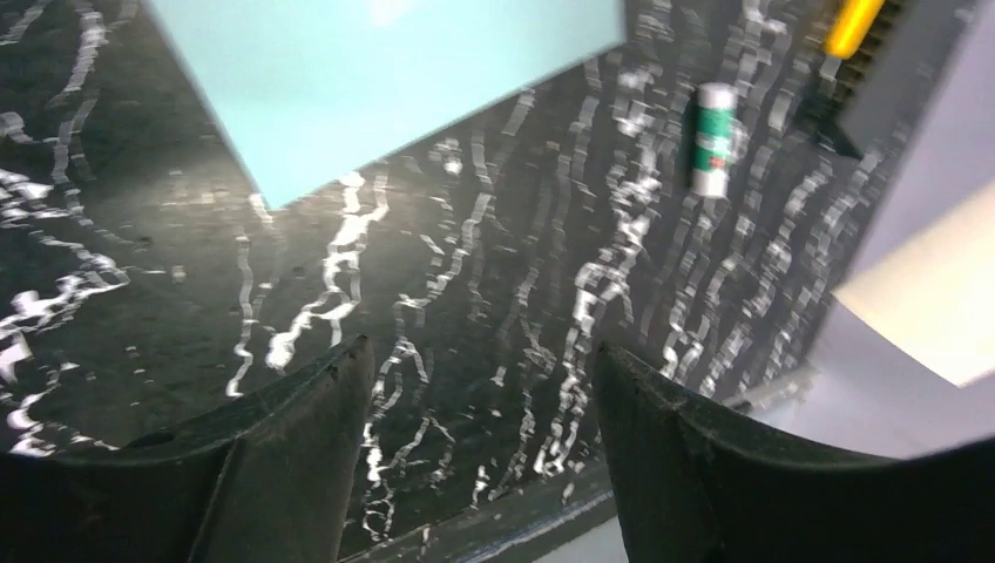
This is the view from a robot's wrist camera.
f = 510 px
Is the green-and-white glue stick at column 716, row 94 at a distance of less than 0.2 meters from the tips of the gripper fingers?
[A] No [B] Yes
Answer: [A] No
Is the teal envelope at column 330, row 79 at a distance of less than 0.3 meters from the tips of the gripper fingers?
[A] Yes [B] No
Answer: [A] Yes
